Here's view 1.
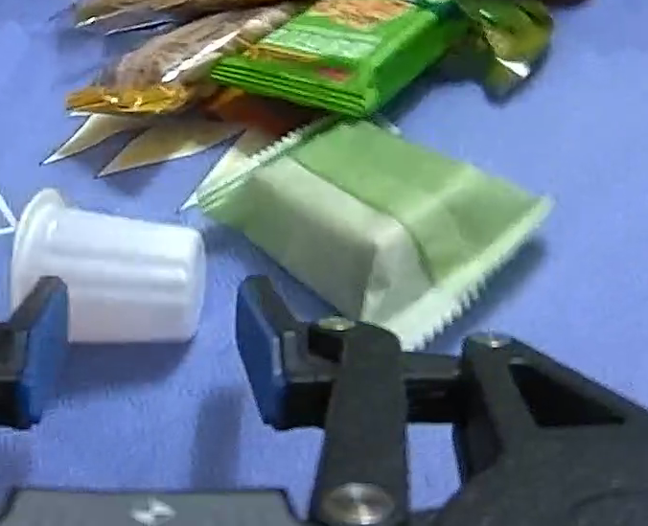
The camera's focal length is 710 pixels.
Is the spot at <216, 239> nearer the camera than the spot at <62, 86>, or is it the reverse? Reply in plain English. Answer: The nearer to the camera, of the spot at <216, 239> and the spot at <62, 86>, is the spot at <216, 239>.
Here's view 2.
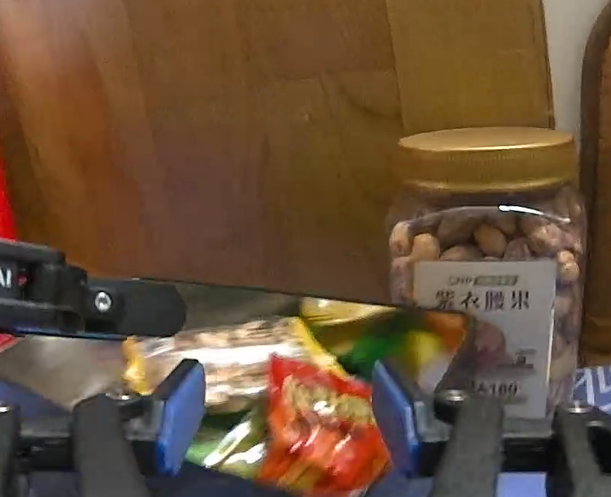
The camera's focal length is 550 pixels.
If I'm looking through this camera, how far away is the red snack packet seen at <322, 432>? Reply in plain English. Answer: By my estimate, the red snack packet seen at <322, 432> is 163 mm from the camera.
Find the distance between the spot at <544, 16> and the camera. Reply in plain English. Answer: The spot at <544, 16> has a depth from the camera of 266 mm.
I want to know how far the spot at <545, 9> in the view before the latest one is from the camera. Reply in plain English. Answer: From the lens, the spot at <545, 9> in the view before the latest one is about 259 mm away.
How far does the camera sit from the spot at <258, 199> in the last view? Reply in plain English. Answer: The spot at <258, 199> in the last view sits 371 mm from the camera.
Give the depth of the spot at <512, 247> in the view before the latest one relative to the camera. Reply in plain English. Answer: The spot at <512, 247> in the view before the latest one appears at a camera distance of 171 mm.
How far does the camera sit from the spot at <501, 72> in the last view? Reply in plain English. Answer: From the lens, the spot at <501, 72> in the last view is about 286 mm away.
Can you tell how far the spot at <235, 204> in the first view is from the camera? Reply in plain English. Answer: The range from the camera to the spot at <235, 204> in the first view is 204 mm.
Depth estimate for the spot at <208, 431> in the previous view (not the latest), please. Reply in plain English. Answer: The camera is separated from the spot at <208, 431> in the previous view (not the latest) by 164 mm.
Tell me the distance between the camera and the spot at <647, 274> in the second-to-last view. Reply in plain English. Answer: The depth of the spot at <647, 274> in the second-to-last view is 169 mm.
